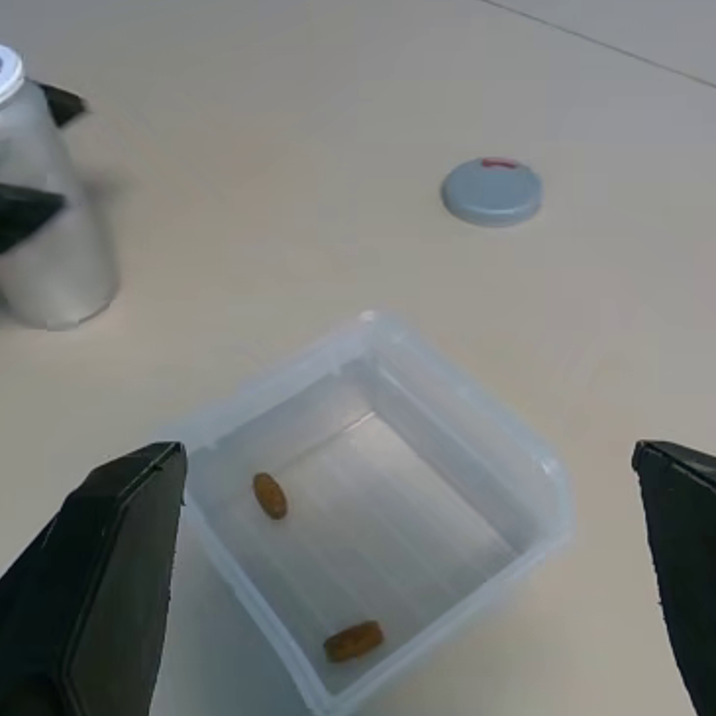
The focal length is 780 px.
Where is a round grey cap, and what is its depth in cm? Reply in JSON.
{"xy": [489, 191], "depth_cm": 39.4}
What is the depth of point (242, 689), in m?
0.237
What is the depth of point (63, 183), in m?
0.328
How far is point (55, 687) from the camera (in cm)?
7.4
